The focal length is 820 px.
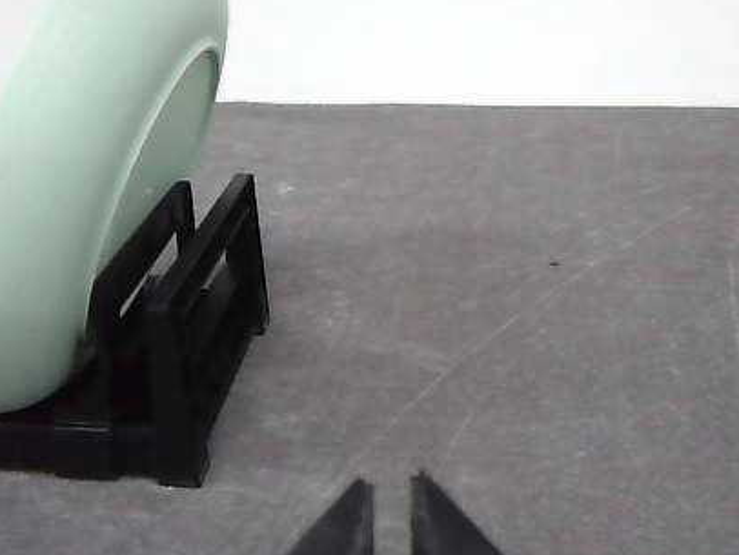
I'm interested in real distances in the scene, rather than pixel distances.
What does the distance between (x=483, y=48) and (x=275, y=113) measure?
0.588 ft

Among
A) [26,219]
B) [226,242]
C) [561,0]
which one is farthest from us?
[561,0]

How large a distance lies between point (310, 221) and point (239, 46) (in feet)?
0.852

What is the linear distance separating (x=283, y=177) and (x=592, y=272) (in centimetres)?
22.8

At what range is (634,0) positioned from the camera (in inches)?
25.86

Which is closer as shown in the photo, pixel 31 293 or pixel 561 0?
pixel 31 293

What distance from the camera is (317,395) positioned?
0.352 m

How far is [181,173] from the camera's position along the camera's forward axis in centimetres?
34.4

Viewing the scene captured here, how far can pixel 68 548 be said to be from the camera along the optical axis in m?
0.280

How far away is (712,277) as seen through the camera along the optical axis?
0.434 metres

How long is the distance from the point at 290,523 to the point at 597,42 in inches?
20.54

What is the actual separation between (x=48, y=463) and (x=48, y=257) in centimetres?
10.8

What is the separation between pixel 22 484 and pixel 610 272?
303mm

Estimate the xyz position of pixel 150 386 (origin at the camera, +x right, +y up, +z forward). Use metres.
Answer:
(-0.076, -0.038, 0.285)

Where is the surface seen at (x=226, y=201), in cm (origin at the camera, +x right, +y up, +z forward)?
(-5.9, 3.1, 34.3)

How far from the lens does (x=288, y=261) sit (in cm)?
46.1

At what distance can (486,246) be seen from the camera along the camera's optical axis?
0.472 metres

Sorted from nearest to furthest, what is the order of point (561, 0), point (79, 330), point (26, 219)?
point (26, 219) → point (79, 330) → point (561, 0)

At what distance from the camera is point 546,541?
276 millimetres

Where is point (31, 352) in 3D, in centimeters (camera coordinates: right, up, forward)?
(-10.5, -2.3, 25.9)

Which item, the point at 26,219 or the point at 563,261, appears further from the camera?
the point at 563,261

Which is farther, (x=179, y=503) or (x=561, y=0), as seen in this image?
(x=561, y=0)

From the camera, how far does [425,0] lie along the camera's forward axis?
0.671m
